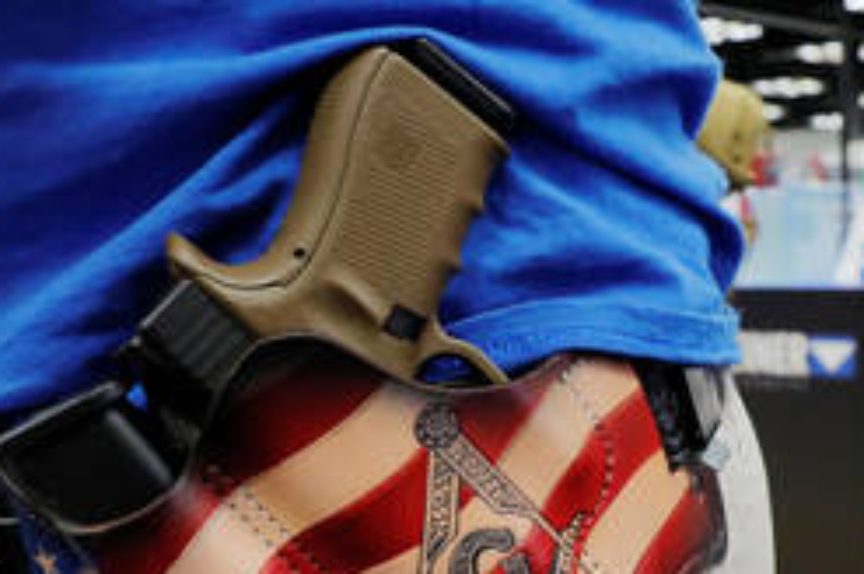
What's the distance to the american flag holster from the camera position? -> 59 centimetres.
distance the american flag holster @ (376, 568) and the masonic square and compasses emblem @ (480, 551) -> 3 centimetres.
